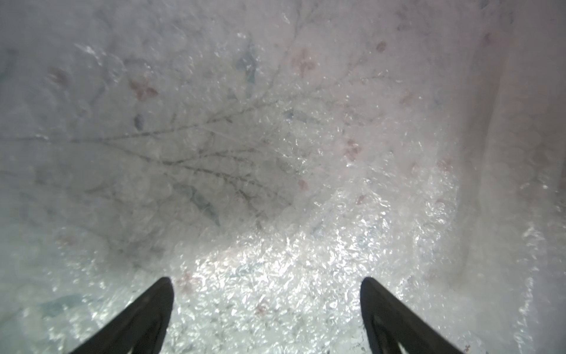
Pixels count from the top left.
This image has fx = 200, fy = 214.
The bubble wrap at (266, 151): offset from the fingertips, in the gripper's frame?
left 0.004 metres, then up 0.047 metres, then forward 0.048 metres
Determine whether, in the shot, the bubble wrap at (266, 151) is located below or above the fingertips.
above
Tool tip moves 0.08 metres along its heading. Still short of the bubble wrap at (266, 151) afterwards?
no
